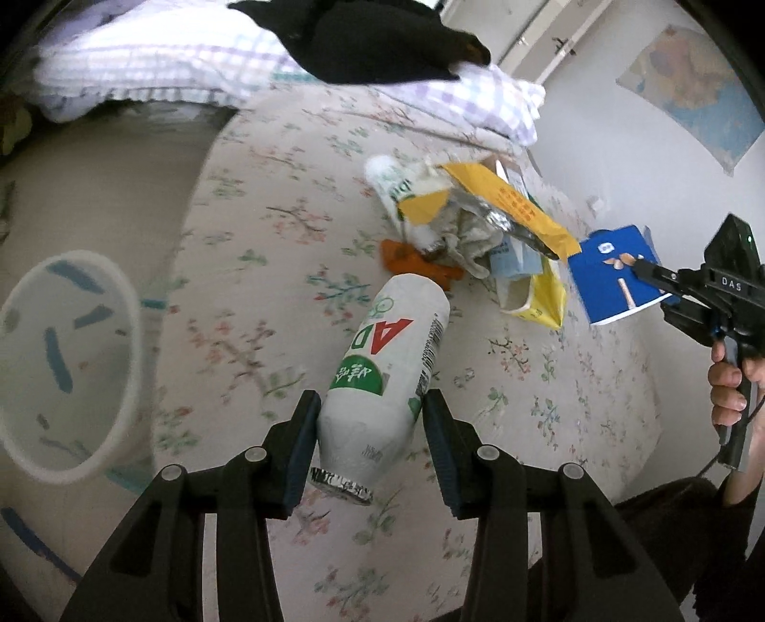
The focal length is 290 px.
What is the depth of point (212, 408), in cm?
14.1
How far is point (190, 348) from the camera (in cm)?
15.1
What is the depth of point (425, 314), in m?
0.128
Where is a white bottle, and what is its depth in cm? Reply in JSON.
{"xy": [387, 383], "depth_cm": 10.4}
